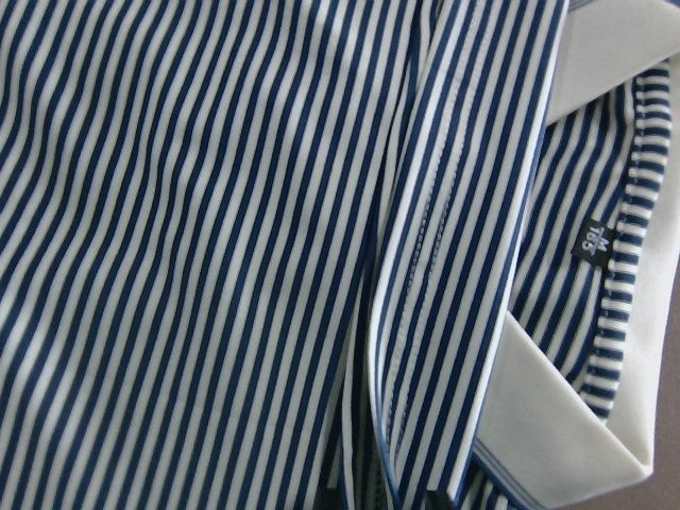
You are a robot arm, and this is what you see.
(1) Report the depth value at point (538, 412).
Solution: Around 0.162 meters.
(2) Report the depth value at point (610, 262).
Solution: Around 0.171 meters.
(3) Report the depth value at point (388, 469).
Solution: Around 0.156 meters.
